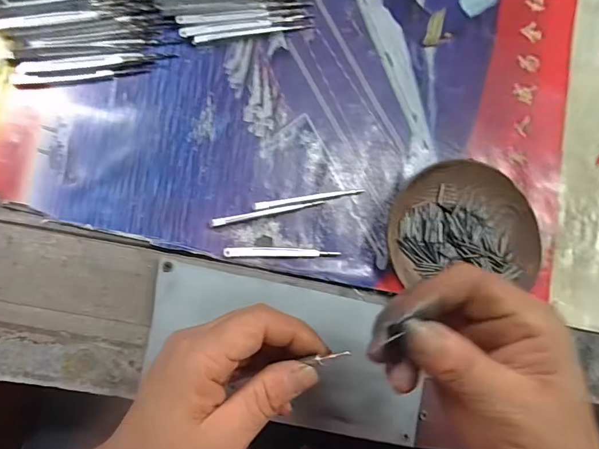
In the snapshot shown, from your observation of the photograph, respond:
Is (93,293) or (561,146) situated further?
(561,146)

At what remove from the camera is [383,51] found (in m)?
0.343

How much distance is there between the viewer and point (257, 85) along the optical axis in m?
0.315

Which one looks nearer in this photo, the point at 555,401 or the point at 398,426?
the point at 555,401

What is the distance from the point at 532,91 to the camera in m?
0.371

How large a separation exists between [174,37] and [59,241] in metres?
0.172

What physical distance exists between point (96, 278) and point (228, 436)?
150 millimetres

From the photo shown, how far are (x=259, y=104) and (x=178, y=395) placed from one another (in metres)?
0.219

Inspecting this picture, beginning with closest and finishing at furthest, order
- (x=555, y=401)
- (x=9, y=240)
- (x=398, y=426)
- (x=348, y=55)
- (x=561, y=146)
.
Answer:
(x=555, y=401) → (x=9, y=240) → (x=398, y=426) → (x=348, y=55) → (x=561, y=146)

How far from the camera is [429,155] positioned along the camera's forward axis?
1.115 ft

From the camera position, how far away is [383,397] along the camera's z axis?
296 mm

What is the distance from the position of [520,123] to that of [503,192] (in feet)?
0.226

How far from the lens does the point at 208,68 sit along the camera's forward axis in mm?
306

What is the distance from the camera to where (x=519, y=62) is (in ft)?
1.223

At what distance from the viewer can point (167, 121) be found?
29.1 cm

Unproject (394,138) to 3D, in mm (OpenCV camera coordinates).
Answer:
(71, -67, 335)

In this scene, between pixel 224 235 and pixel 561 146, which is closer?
pixel 224 235

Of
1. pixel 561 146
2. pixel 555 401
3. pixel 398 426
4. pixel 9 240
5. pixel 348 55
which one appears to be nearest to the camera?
pixel 555 401

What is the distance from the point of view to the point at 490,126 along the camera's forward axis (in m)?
0.360

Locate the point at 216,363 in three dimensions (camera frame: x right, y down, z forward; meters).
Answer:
(-0.039, 0.065, 0.183)

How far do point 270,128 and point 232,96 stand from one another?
0.122 ft

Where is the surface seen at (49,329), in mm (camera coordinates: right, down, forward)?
(-171, 71, 252)

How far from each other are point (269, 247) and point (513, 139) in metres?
0.221
